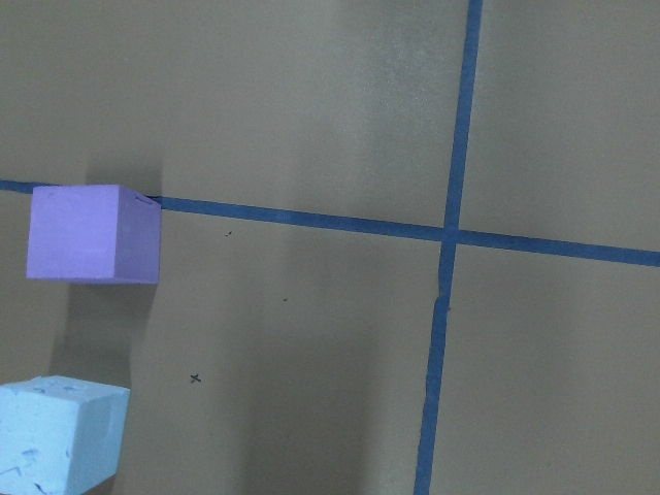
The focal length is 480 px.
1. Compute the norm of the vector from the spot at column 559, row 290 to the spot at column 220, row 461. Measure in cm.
About 25.9 centimetres, straight-line.
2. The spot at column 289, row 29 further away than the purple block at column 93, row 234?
yes
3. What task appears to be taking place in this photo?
Possibly picking up or arranging cubes
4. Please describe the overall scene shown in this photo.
The photo shows a plain greyish-brown surface crossed by two lines of blue tape that intersect on the right side. A purple cube sits on the left, with a light blue cube that has a marked or worn surface below it, partly cut off by the edge of the photo. A few small dark marks, including a small cross, are also visible on the surface.
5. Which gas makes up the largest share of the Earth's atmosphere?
Nitrogen
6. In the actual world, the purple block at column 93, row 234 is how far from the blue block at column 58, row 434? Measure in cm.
Looks like 12.2 centimetres.
